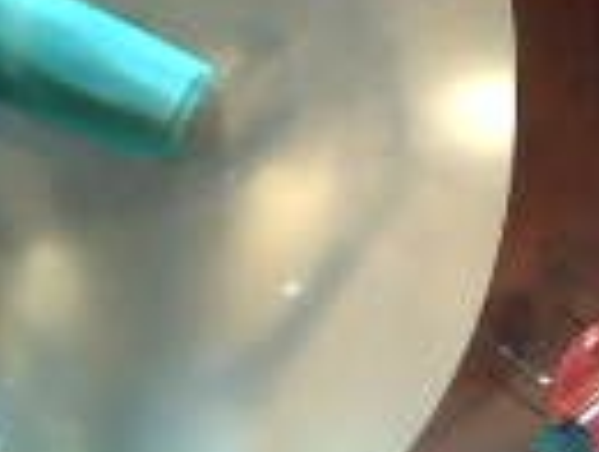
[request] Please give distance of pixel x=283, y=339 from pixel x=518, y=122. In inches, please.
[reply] 44.2 in
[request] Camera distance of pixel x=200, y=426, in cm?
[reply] 17.6 cm
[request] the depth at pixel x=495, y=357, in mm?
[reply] 1297 mm
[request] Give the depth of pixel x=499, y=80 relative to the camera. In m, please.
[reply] 0.131 m
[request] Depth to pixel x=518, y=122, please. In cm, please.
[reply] 94.0 cm
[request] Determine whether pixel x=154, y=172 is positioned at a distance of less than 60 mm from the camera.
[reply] nope
